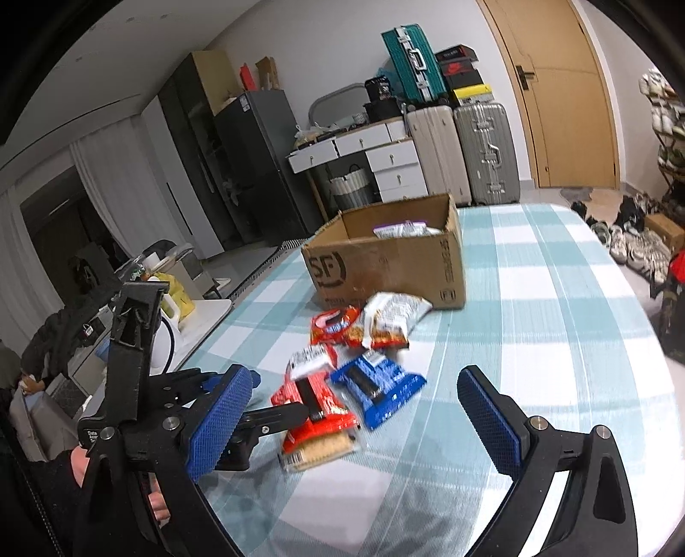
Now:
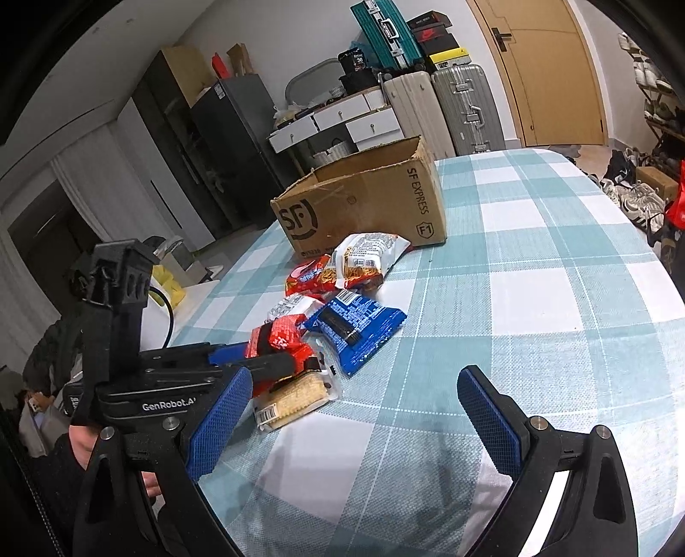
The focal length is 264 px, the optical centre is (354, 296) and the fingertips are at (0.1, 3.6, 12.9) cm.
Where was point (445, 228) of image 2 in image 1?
[465, 293]
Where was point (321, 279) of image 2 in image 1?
[348, 335]
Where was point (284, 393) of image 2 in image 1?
[311, 440]
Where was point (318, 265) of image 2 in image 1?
[344, 318]
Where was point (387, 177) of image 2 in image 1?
[420, 245]
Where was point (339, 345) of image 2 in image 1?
[365, 403]
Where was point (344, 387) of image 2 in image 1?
[367, 441]
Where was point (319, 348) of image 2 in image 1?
[344, 401]
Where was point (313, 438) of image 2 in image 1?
[336, 480]
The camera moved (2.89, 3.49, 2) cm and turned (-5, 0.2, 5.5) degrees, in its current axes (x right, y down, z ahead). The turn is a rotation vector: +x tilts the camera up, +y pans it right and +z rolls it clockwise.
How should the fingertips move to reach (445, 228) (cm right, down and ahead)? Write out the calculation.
Match in image 1: (465, 293)
Lens distortion: too large to triangulate
Depth by eye: about 26.9 cm
Right of the camera: about 9.9 cm
Down from the camera: about -7.4 cm
From the fingertips = (right, down, depth) - fingertips = (9.9, -7.4, 26.9) - (0.1, 3.6, 12.9) = (9.8, -11.0, 14.0) cm
Would the fingertips close on that exact spot? no
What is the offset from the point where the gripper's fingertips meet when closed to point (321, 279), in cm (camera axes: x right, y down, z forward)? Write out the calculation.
Match in image 1: (348, 335)
Lens distortion: small
Without the rotation = (348, 335) rotated by (5, -0.2, -5.5) degrees = (350, 312)
Disparity in y = 312 - 279 = 33 px
Pixels from centre = 312 - 296 = 16 px
Depth = (focal length * move down - pixels from centre * move ahead) / disparity = (264 * 3.49 - 16 * 2) / 33 = (921.36 - 32) / 33 = 889.36 / 33 = 27.0 cm
Right of the camera = (x - centre x) * depth / focal length = (321 - 354) * 27.0 / 264 = -3.4 cm
Down from the camera = (y - centre y) * depth / focal length = (279 - 296) * 27.0 / 264 = -1.7 cm
From the fingertips = (right, down, depth) - fingertips = (-3.4, -1.7, 27.0) - (0.1, 3.6, 12.9) = (-3.5, -5.3, 14.1) cm
Would the fingertips close on that exact spot? no
